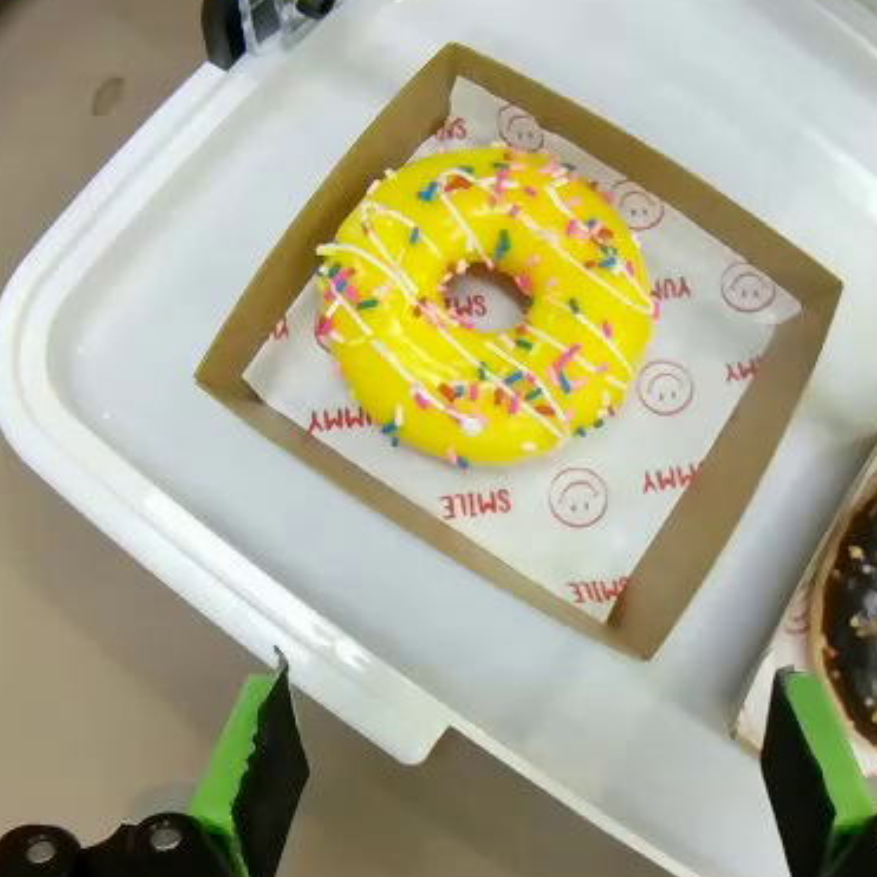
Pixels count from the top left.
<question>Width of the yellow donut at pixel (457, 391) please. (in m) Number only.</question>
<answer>0.087</answer>
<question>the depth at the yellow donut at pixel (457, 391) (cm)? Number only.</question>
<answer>21.8</answer>
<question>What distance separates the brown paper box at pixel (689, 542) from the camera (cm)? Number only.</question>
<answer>23.6</answer>
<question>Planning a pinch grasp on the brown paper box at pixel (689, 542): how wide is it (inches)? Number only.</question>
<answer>5.7</answer>
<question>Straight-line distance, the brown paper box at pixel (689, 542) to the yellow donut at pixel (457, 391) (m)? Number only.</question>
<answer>0.078</answer>
